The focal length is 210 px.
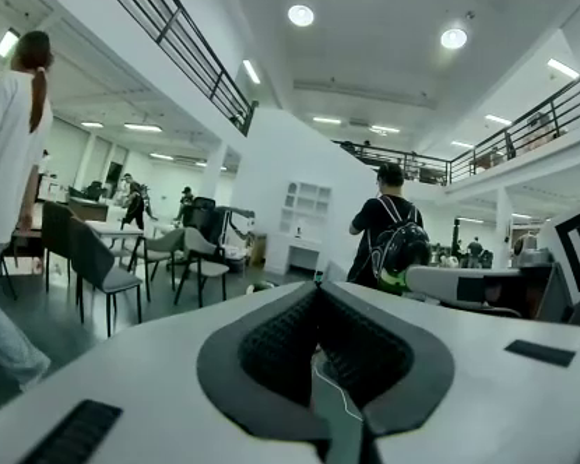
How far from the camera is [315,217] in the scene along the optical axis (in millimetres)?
4721

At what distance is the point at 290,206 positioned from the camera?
4831 millimetres

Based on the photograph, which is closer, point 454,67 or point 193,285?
point 193,285

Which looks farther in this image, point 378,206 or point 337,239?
point 337,239

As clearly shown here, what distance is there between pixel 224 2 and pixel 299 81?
4611 millimetres

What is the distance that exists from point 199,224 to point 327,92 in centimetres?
706.8

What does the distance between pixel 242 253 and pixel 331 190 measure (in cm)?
240.5

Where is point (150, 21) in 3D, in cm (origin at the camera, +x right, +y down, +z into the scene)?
(-212.5, -272.8, 179.1)

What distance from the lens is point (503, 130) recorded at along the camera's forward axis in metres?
3.23

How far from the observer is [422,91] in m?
5.34

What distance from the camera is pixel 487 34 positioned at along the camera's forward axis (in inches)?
91.52

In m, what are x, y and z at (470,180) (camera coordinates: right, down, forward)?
(4.788, -1.117, 4.373)

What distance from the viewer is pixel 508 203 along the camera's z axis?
316.6 centimetres

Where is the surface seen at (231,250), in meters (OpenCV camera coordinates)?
(-0.933, 0.316, 3.448)

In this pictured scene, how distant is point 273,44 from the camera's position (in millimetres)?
4727

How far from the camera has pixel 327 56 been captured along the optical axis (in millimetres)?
5167

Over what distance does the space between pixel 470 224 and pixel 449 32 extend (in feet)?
22.45

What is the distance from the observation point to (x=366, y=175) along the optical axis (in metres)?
4.61

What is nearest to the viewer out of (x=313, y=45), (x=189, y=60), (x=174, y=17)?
(x=174, y=17)

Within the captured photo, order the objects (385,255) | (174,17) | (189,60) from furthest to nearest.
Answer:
(189,60) > (174,17) > (385,255)

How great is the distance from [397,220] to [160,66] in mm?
3517

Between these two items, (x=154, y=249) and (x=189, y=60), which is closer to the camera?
(x=154, y=249)

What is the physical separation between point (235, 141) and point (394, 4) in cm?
524.5
